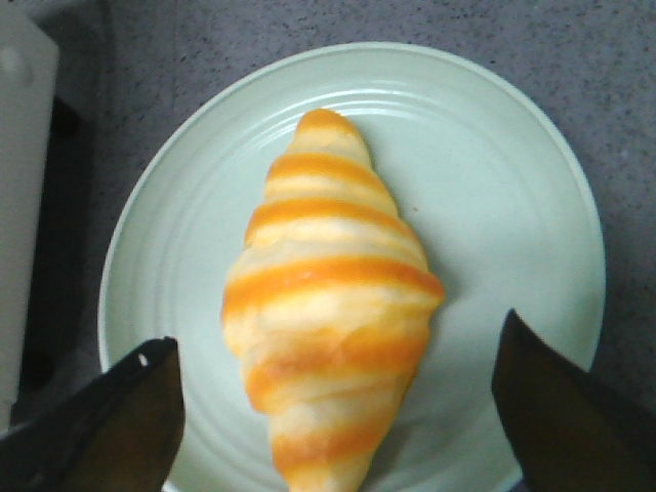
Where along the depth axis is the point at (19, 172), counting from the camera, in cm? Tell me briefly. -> In this image, the depth of the point at (19, 172) is roughly 23.6 cm.
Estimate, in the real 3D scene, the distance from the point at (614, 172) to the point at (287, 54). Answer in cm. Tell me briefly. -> The point at (614, 172) and the point at (287, 54) are 17.1 cm apart.
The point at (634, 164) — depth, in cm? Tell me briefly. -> The point at (634, 164) appears at a camera distance of 20.4 cm.
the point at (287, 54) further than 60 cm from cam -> Nope
